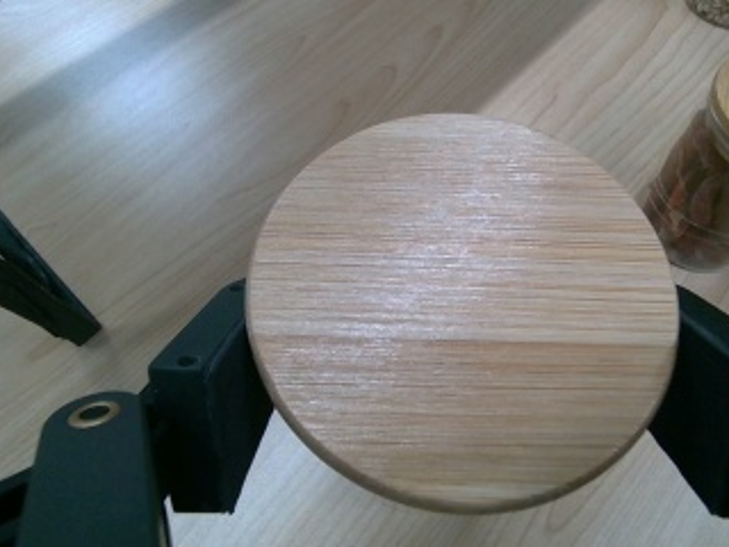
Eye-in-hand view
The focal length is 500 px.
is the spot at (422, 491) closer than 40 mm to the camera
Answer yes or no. No.
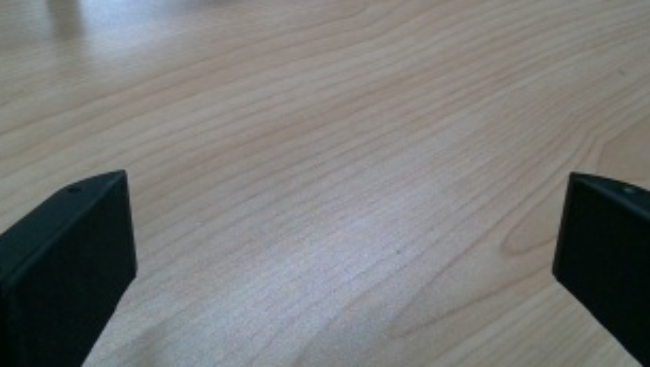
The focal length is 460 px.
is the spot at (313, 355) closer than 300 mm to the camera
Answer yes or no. Yes.
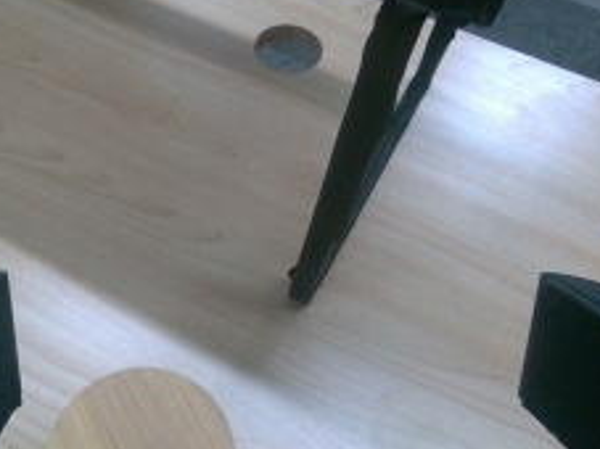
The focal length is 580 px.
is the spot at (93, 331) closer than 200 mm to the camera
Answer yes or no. No.
